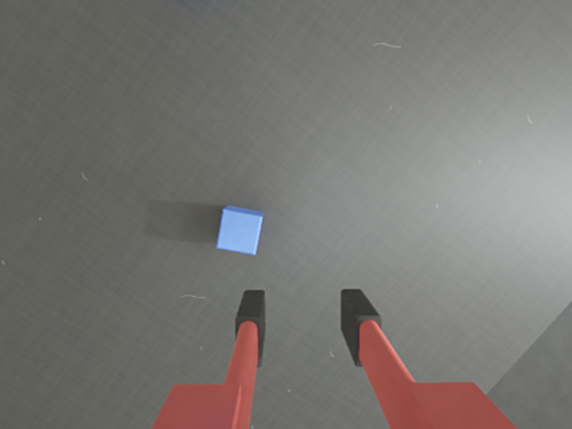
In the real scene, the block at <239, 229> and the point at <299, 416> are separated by 22.7 centimetres, point to point.
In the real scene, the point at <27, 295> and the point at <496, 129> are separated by 49.9 centimetres, point to point.
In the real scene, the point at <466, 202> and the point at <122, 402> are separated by 41.9 centimetres, point to point.
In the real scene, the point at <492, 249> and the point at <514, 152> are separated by 10.0 centimetres, point to point.
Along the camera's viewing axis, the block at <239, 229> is 24.0 centimetres out.
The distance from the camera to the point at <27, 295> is 27.3 centimetres.
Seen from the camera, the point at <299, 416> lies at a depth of 30.7 centimetres.
